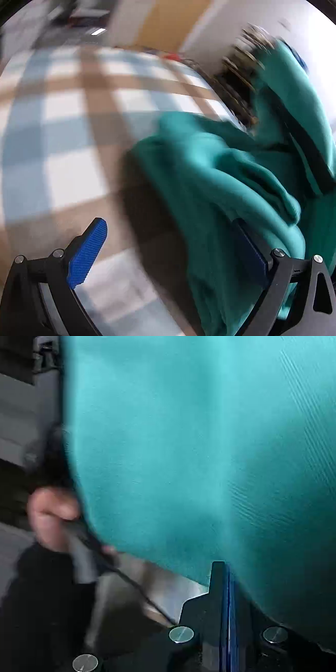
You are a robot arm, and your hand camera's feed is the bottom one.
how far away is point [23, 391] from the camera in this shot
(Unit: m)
2.954
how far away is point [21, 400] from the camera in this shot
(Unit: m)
3.066
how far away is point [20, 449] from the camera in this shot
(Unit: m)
3.282
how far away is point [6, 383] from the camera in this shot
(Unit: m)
2.845
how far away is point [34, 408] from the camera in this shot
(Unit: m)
3.163
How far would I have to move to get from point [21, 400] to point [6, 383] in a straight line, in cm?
28.2
